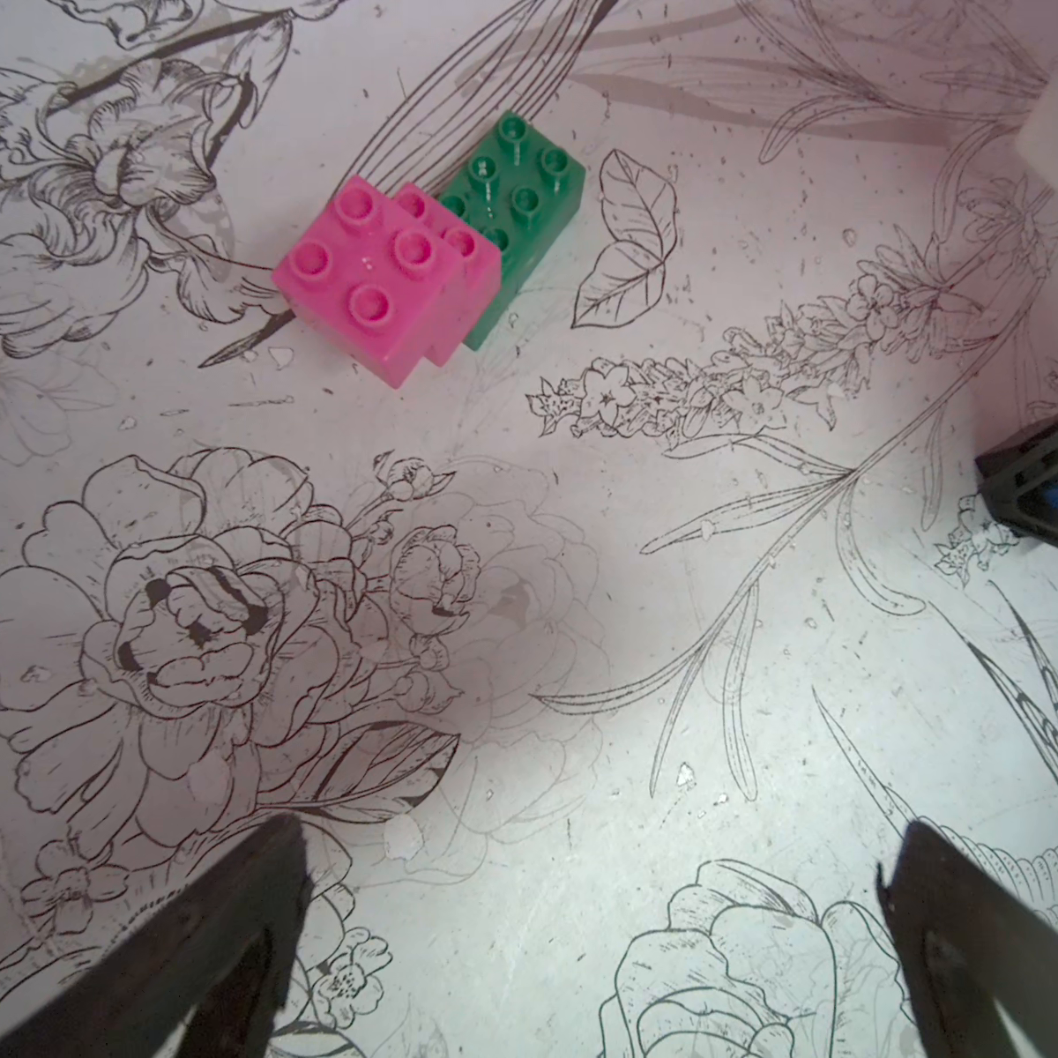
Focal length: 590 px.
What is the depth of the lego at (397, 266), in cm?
13.1
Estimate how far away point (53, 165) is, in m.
0.19
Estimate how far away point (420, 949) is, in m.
0.17
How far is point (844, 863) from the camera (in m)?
0.20
